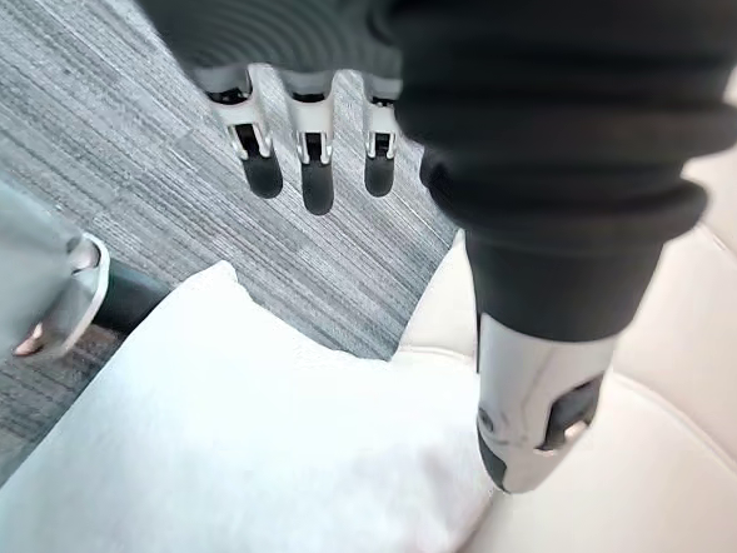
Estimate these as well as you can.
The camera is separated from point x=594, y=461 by 240 millimeters.
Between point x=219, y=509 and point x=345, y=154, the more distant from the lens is point x=345, y=154.
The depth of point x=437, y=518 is 212 millimeters.
